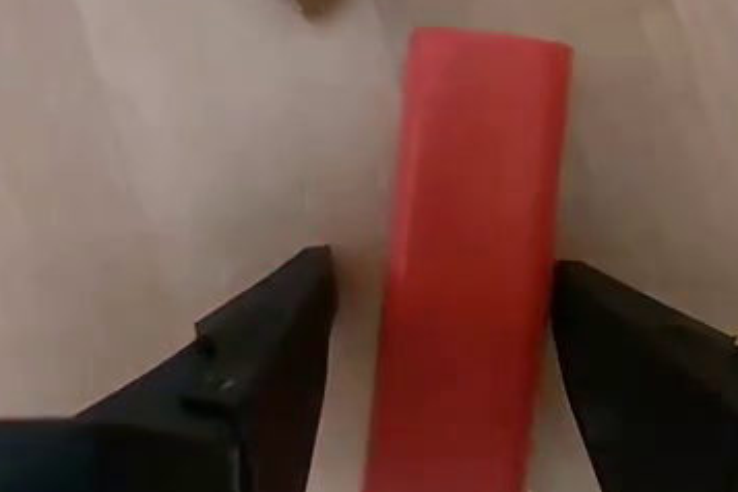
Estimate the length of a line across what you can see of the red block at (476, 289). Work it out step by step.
Physical size ≈ 2.2 cm
Opposite edges: (386, 281), (547, 297)
Apparent size = √((547 − 386)² + (297 − 281)²) = 162 px
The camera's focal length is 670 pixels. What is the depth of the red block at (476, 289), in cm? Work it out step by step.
Distance from the camera = focal length × physical size / apparent size = 670 × 2.2 / 162 = 9.1 cm
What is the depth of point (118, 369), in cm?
10.5
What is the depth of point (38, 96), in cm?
10.5
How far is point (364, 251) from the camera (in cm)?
10.6
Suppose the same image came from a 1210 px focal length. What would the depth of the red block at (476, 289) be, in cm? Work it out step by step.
Distance from the camera = focal length × physical size / apparent size = 1210 × 2.2 / 162 = 16.4 cm
